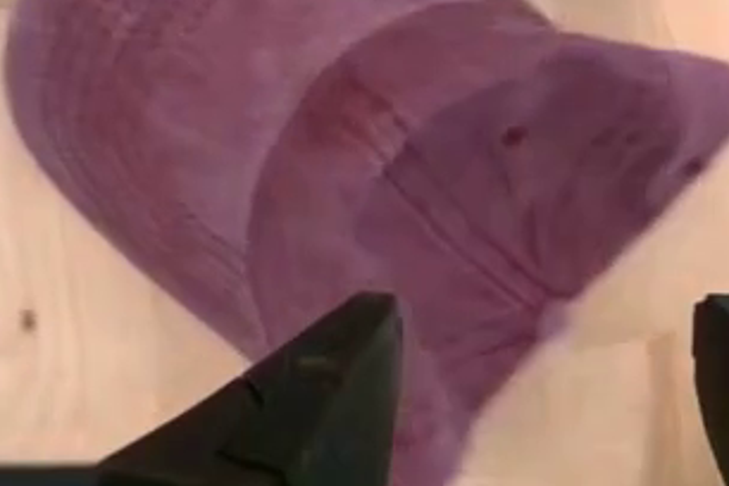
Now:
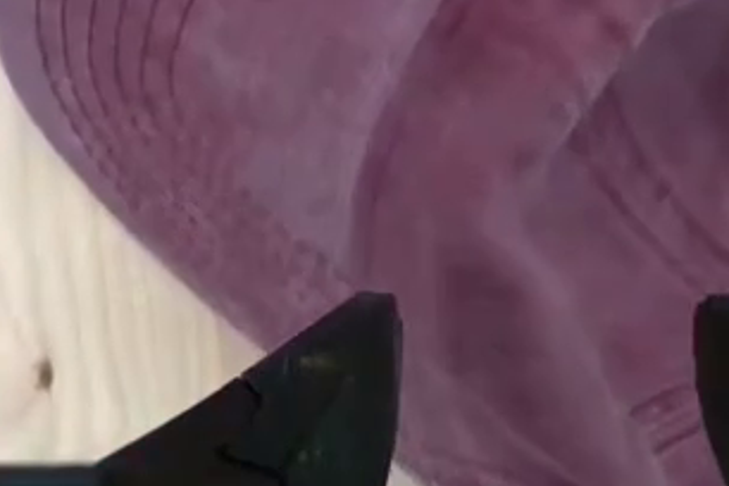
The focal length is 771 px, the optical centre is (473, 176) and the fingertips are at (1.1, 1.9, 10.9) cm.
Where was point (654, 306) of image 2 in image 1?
[447, 278]
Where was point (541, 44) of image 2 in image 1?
[358, 128]
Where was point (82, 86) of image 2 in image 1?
[70, 133]
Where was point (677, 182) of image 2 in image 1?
[462, 198]
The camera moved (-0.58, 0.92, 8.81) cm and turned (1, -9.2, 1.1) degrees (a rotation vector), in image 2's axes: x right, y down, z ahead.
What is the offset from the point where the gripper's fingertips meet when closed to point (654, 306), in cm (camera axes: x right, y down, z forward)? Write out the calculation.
Same point in image 1: (447, 278)
Lens distortion: small
Corrected for the turn = (447, 278) rotated by (-1, 9.2, -1.1) degrees = (574, 292)
Disparity in x = 574 − 654 = -80 px
Pixels from centre = 574 − 473 = 101 px
Depth = (focal length × move right − pixels from centre × move ahead) ÷ disparity = (771 × (-0.58) − 101 × 8.81) ÷ (-80) = (-447.18 − 889.81) ÷ (-80) = -1336.99 ÷ (-80) = 16.7 cm
Right of the camera = (x − centre x) × depth ÷ focal length = (654 − 473) × 16.7 ÷ 771 = 3.9 cm
Down from the camera = (y − centre y) × depth ÷ focal length = (306 − 176) × 16.7 ÷ 771 = 2.8 cm
Offset = (right, down, depth) − fingertips = (3.9, 2.8, 16.7) − (1.1, 1.9, 10.9) = (2.8, 0.9, 5.8) cm
Is that point where the fingertips would close? no
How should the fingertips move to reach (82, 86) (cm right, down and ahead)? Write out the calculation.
Same point in image 1: (70, 133)
Lens distortion: small
Corrected for the turn = (70, 133) rotated by (-1, 9.2, -1.1) degrees = (216, 155)
Disparity in x = 216 − 82 = 134 px
Pixels from centre = 216 − 473 = -257 px
Depth = (focal length × move right − pixels from centre × move ahead) ÷ disparity = (771 × (-0.58) − (-257) × 8.81) ÷ 134 = (-447.18 − (-2264.17)) ÷ 134 = 1816.99 ÷ 134 = 13.6 cm
Right of the camera = (x − centre x) × depth ÷ focal length = (82 − 473) × 13.6 ÷ 771 = -6.9 cm
Down from the camera = (y − centre y) × depth ÷ focal length = (86 − 176) × 13.6 ÷ 771 = -1.6 cm
Offset = (right, down, depth) − fingertips = (-6.9, -1.6, 13.6) − (1.1, 1.9, 10.9) = (-8.0, -3.5, 2.7) cm
Is that point where the fingertips would close? no
